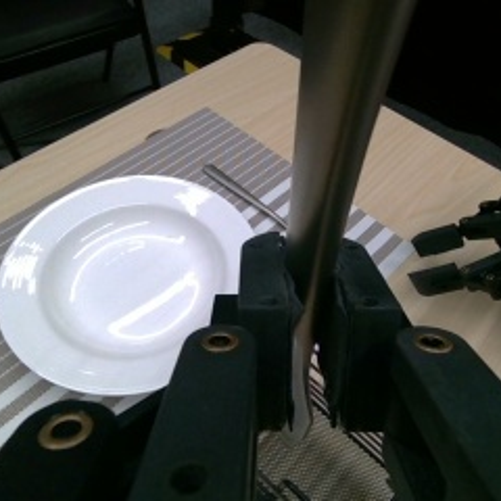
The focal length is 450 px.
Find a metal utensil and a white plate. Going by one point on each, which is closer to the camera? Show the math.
Metal utensil: pixel (209, 170), depth ≈ 48.9 cm
White plate: pixel (120, 264), depth ≈ 40.2 cm
Comparison: 40.2 < 48.9
Closer to the camera: white plate
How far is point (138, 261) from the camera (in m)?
0.406
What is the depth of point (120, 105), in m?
1.497
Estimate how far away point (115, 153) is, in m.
0.499
